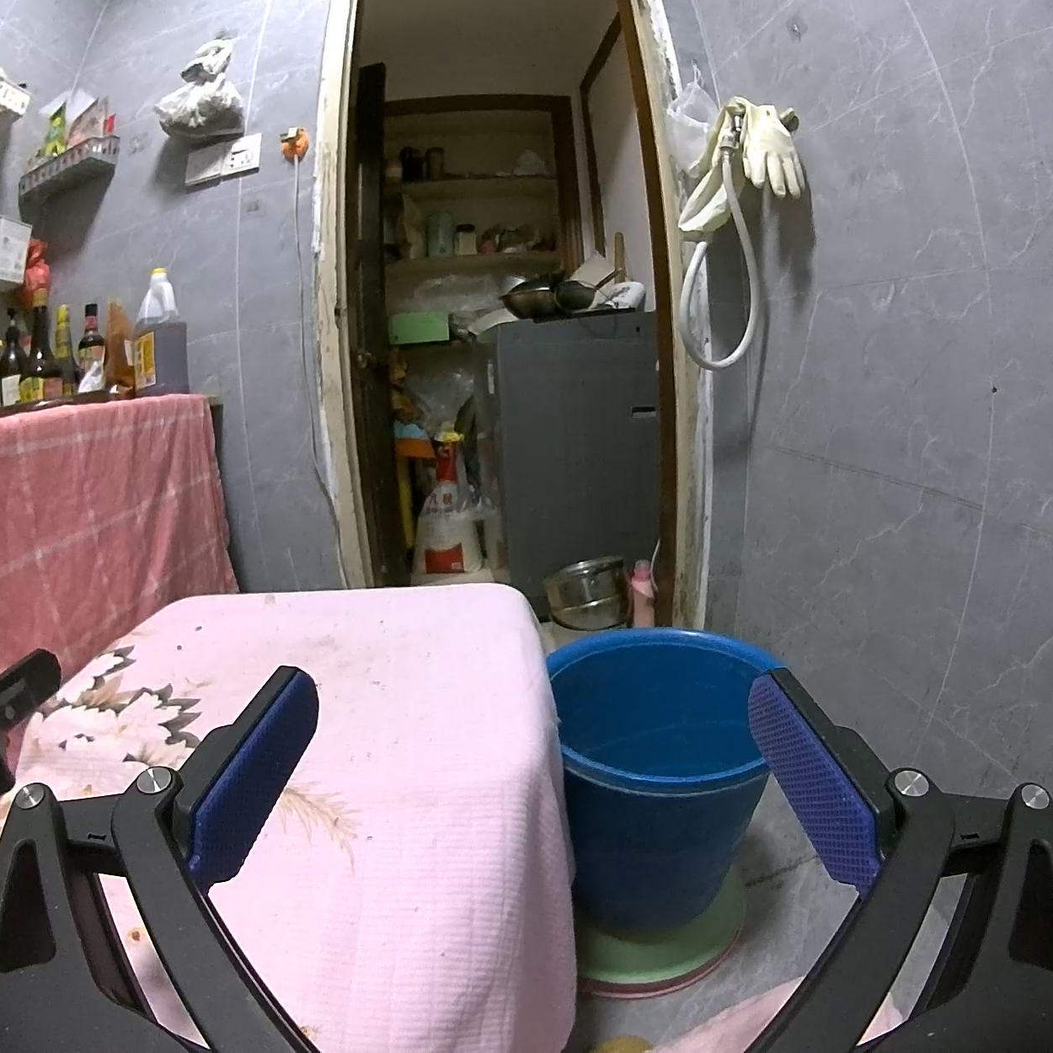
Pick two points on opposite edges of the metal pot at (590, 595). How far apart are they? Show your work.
True size: about 20.2 cm
Edges: (549, 606), (628, 586)
Size in the image = sqrt((628 - 549)^2 + (606 - 586)^2) = 81 px
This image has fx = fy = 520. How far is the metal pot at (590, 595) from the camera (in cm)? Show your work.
Distance from the camera = focal length * true size / size in the image = 520 * 20.2 / 81 = 129.7 cm
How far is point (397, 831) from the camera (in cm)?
23.4
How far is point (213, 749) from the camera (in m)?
0.07
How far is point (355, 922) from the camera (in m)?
0.18
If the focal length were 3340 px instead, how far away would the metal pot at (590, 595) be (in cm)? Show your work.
Distance from the camera = focal length * true size / size in the image = 3340 * 20.2 / 81 = 832.9 cm
